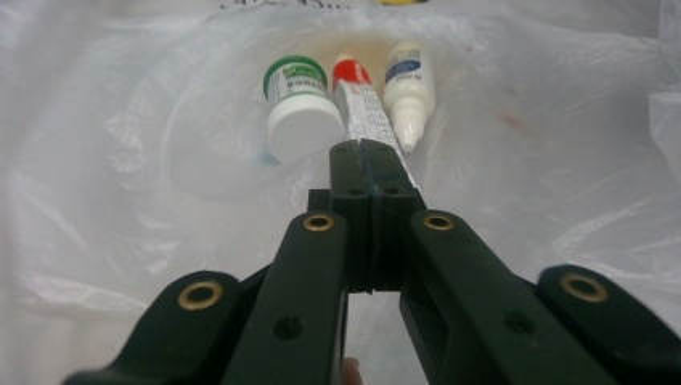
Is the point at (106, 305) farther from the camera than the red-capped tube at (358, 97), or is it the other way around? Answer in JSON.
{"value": "red-capped tube at (358, 97)"}
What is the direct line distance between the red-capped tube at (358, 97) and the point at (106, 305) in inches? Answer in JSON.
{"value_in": 6.2}
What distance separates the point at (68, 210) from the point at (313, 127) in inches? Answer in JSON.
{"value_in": 5.4}
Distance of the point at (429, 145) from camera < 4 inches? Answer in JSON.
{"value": false}
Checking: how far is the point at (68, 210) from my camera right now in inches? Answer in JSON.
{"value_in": 7.2}
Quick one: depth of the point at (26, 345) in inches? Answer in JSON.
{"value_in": 5.5}
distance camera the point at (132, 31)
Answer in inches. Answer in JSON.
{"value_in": 12.0}
